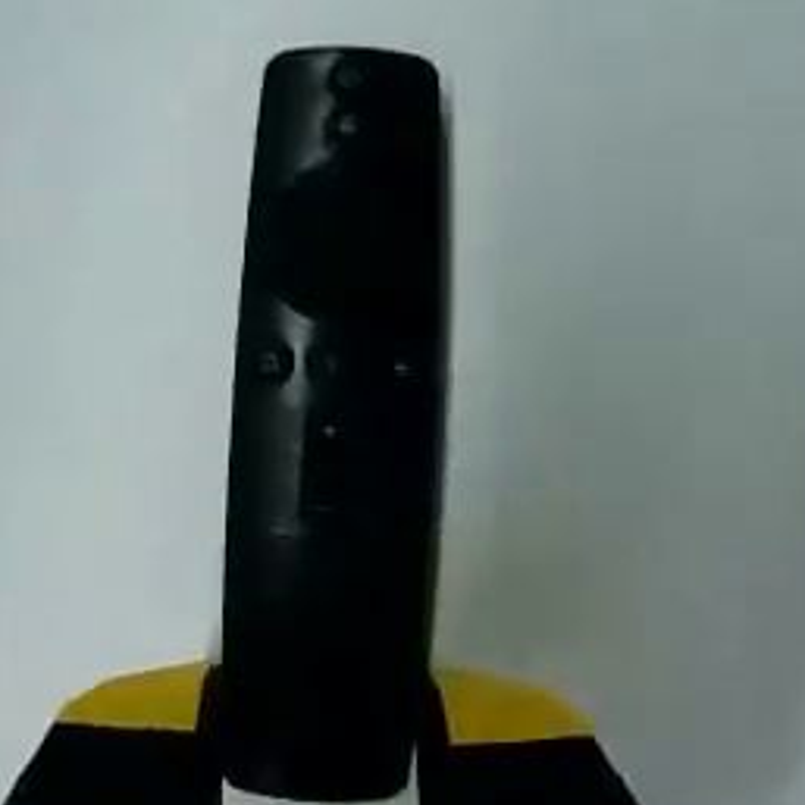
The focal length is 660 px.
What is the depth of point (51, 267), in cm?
14.1
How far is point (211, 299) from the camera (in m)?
0.138
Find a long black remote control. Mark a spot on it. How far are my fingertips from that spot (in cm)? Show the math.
Where the fingertips would meet: at (313, 593), depth ≈ 12.4 cm
Long black remote control: at (339, 389), depth ≈ 11.4 cm
Ahead = object depth − fingertip depth = 11.4 − 12.4 = -1.0 cm
Right of the fingertips ≈ 0.5 cm
Down from the fingertips ≈ -4.1 cm
Straight-line distance = √(ahead² + right² + down²) = √((-1.0)² + 0.5² + (-4.1)²) = 4.2 cm
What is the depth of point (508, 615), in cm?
12.5
